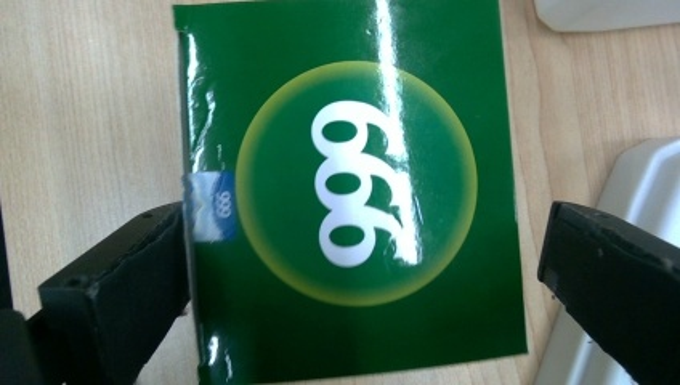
Give the depth of pixel <281, 360> relative to the camera.
Options: 20.2 cm | 12.4 cm | 7.6 cm | 4.7 cm
Answer:
7.6 cm
Give the depth of pixel <663, 340> relative to the camera.
Options: 6.0 cm | 3.3 cm
Answer:
6.0 cm
Give the depth of pixel <172, 130> relative to the camera.
Options: 8.8 cm | 14.9 cm
Answer:
14.9 cm
Give the depth of pixel <82, 251> relative to the camera.
Options: 14.5 cm | 7.7 cm | 4.1 cm
Answer:
14.5 cm
Give the depth of pixel <435, 196> relative to the camera.
Options: 3.9 cm | 7.8 cm
Answer:
7.8 cm
